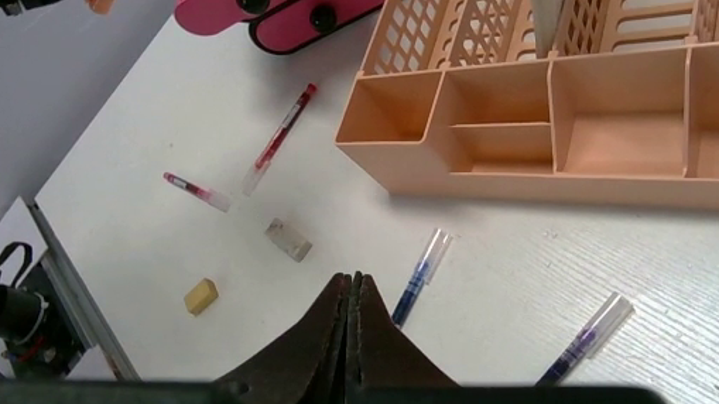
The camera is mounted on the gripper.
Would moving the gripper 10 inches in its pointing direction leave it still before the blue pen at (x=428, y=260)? no
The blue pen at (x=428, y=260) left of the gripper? no
